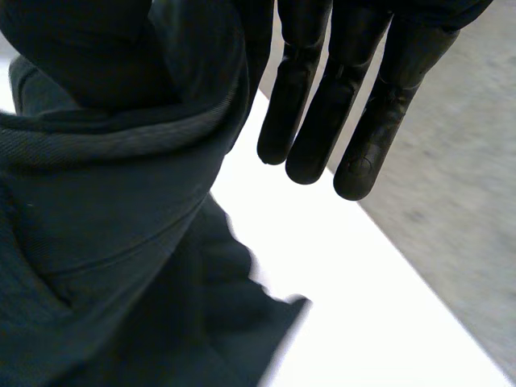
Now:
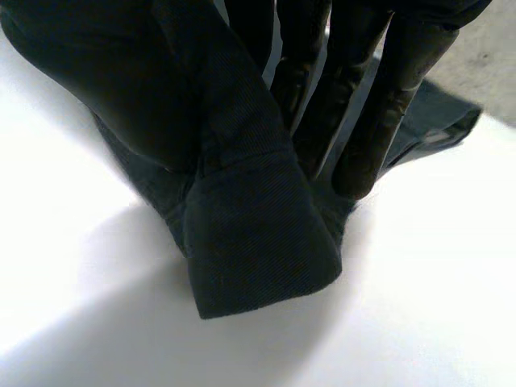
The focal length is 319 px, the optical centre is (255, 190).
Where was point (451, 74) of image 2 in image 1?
[389, 218]
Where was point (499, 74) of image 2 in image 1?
[425, 234]
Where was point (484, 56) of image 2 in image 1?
[417, 214]
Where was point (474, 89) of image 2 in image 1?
[404, 238]
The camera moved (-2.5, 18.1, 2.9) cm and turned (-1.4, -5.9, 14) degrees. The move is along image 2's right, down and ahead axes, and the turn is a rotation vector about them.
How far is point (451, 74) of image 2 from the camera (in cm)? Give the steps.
Same point in image 1: (389, 218)
Lens distortion: small
With the camera's turn undone = (389, 218) rotated by (1.4, 5.9, -14) degrees = (431, 172)
Parallax in y = 172 − 74 = 98 px
Pixels from centre = 172 − 190 = -18 px
Depth = (focal length × move down − pixels from centre × move ahead) ÷ parallax = (319 × 18.1 − (-18) × 2.9) ÷ 98 = (5773.9 − (-52.2)) ÷ 98 = 5826.1 ÷ 98 = 59.5 cm
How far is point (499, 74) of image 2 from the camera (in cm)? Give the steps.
Same point in image 1: (425, 234)
Lens distortion: small
With the camera's turn undone = (425, 234) rotated by (1.4, 5.9, -14) degrees = (474, 180)
Parallax in y = 180 − 74 = 106 px
Pixels from centre = 180 − 190 = -10 px
Depth = (focal length × move down − pixels from centre × move ahead) ÷ parallax = (319 × 18.1 − (-10) × 2.9) ÷ 106 = (5773.9 − (-29)) ÷ 106 = 5802.9 ÷ 106 = 54.7 cm
